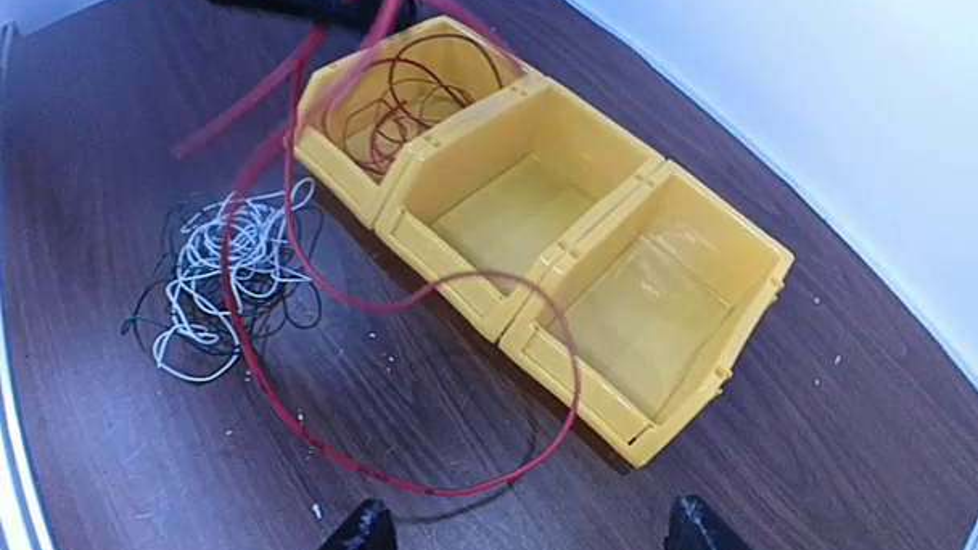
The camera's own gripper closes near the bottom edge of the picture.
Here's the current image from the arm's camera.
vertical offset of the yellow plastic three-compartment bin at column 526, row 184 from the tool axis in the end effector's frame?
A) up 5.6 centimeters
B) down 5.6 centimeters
B)
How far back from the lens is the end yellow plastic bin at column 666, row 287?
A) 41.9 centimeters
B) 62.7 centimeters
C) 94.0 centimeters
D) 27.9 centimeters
A)
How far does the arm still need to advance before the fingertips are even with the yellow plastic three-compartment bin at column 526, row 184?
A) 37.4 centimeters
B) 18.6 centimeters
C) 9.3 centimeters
A)
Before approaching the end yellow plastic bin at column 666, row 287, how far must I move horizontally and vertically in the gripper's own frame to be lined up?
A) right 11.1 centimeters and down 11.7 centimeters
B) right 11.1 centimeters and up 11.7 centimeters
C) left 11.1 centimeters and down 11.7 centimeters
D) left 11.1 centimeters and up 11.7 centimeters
A)
